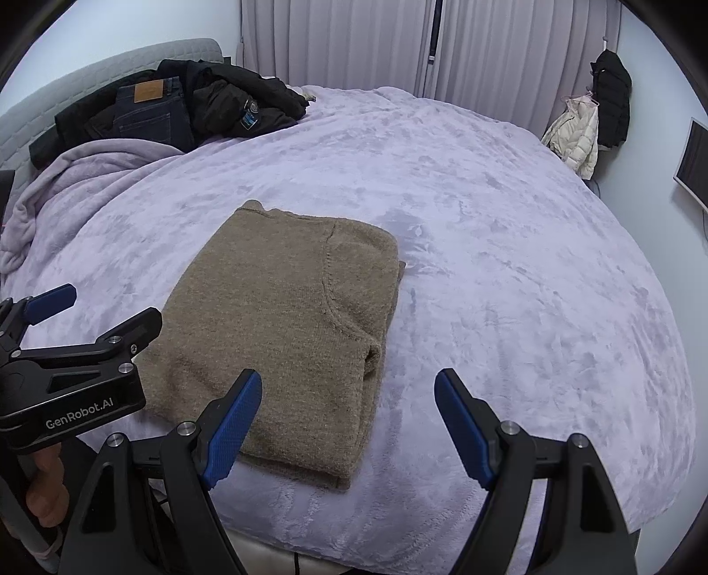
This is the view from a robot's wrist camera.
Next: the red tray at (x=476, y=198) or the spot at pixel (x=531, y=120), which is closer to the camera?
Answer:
Not in this picture
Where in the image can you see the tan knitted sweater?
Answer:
(x=283, y=322)
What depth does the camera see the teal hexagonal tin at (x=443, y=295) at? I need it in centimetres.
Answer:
Not in the image
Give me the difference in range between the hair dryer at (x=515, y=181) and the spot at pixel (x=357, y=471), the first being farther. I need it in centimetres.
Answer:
Not in view
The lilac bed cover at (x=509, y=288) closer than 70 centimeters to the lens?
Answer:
Yes
